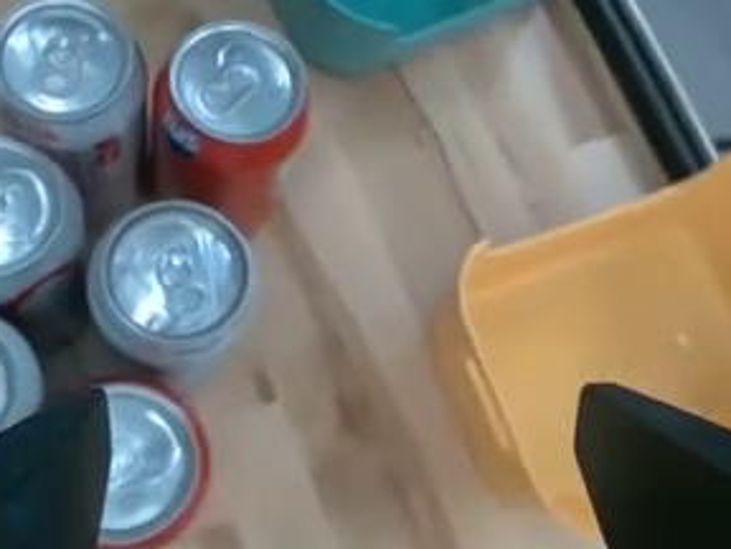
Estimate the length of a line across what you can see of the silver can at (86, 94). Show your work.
Actual size ~ 5.5 cm
Opposite edges: (36, 143), (137, 47)
Size in pixels = sqrt((137 - 36)**2 + (143 - 47)**2) = 139 px
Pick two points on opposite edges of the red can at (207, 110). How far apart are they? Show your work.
Actual size ~ 6.0 cm
Opposite edges: (155, 89), (296, 147)
Size in pixels = sqrt((296 - 155)**2 + (147 - 89)**2) = 152 px
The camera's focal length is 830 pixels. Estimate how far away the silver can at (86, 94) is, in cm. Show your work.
Depth = focal length * actual size / size in pixels = 830 * 5.5 / 139 = 32.8 cm
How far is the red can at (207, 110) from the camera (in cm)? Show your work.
Depth = focal length * actual size / size in pixels = 830 * 6.0 / 152 = 32.8 cm
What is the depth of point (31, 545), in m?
0.080
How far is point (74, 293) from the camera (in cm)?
34.4
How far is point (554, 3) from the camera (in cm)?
51.3
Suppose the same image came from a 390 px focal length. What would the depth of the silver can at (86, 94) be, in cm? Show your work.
Depth = focal length * actual size / size in pixels = 390 * 5.5 / 139 = 15.4 cm
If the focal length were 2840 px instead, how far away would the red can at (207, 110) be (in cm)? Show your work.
Depth = focal length * actual size / size in pixels = 2840 * 6.0 / 152 = 112.1 cm
